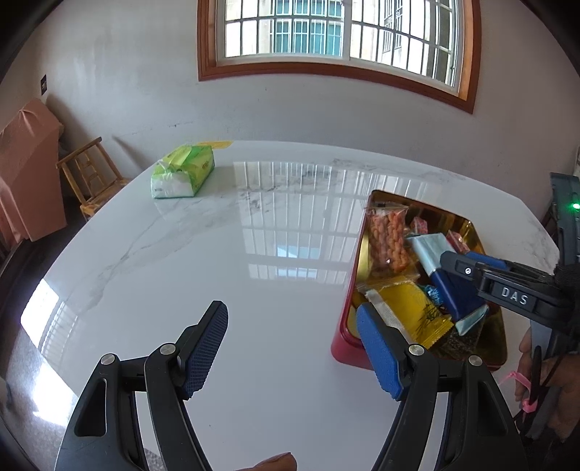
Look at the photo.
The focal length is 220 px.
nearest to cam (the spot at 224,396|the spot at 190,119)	The spot at 224,396.
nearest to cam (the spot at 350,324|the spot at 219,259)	The spot at 350,324.
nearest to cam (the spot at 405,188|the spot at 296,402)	The spot at 296,402.
